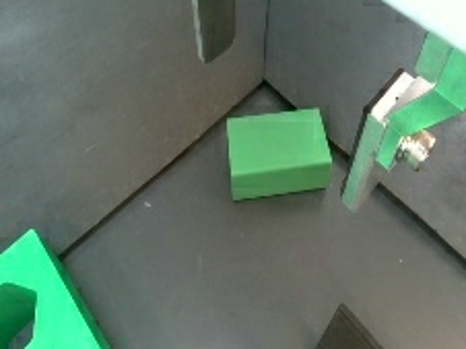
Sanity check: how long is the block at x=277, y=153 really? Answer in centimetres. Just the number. 9.9
